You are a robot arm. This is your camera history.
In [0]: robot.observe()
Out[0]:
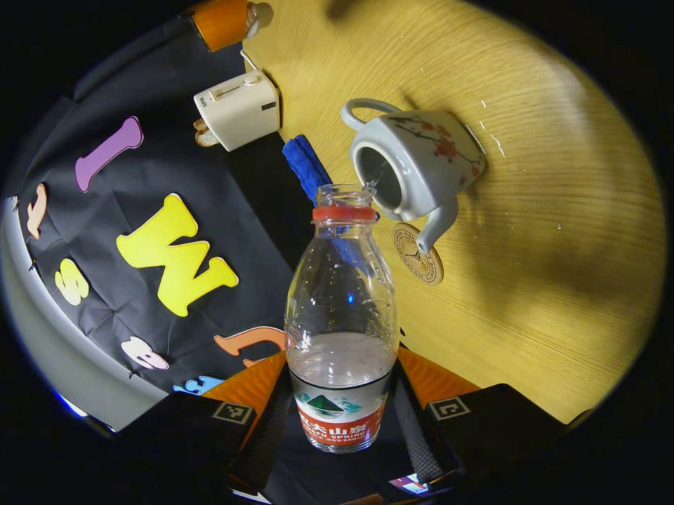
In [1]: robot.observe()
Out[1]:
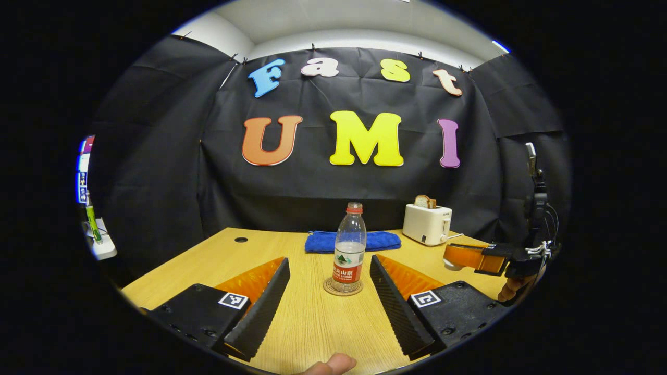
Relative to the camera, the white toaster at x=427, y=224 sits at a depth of 52.5 cm.
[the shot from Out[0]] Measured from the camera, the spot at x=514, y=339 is 18.3 cm away.
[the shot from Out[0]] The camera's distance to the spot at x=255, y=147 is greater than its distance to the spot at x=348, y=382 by 43.4 cm.
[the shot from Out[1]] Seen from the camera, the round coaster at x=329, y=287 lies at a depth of 30.3 cm.
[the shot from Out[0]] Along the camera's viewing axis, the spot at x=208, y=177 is 49.9 cm out.
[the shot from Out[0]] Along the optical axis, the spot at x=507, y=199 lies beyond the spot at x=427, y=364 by 2.0 cm.
